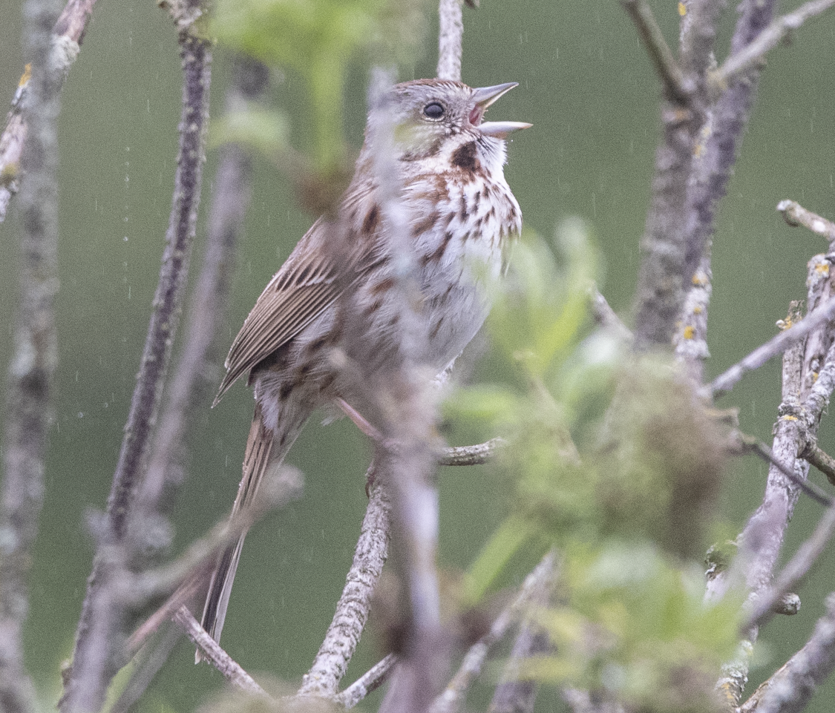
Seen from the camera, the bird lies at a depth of 40.1 cm.
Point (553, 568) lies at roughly 21.0 cm from the camera.
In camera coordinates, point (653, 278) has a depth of 21.2 cm.
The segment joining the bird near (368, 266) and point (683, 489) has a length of 20.3 cm.
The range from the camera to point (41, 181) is 21.2 cm.
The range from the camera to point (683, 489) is 20.5 cm.
